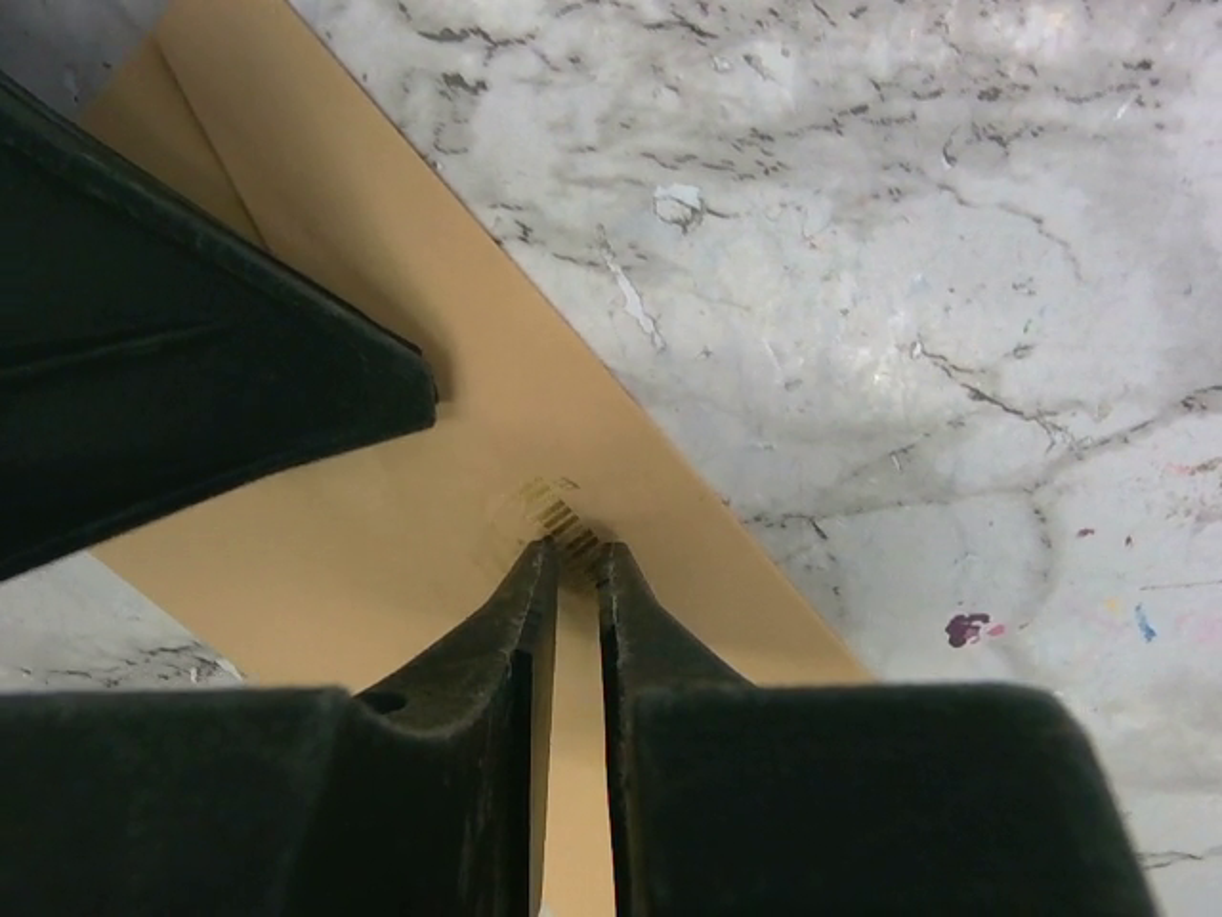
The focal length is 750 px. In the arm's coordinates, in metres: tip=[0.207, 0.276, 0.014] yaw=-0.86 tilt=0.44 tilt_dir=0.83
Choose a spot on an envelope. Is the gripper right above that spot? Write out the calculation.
Envelope: at (382, 535)
Spot straight below the gripper: (588, 555)
Offset right in the image: about -0.041 m
Offset up in the image: about 0.004 m
Image right, in the arm's axes = (cos(yaw), sin(yaw)) = (cos(-0.86), sin(-0.86)) = (0.652, -0.758)
Image up, in the arm's axes = (-sin(yaw), cos(yaw)) = (0.758, 0.652)
Move = offset right * image right + offset up * image up = -0.041 * (0.652, -0.758) + 0.004 * (0.758, 0.652) = (-0.024, 0.034) m
Target = tip + move = (0.207, 0.276) + (-0.024, 0.034) = (0.183, 0.310) m
Length of the move = sqrt((-0.024)^2 + 0.034^2) = 0.042 m
Lined up (within 0.02 m)? 0.042 >= 0.02, so no
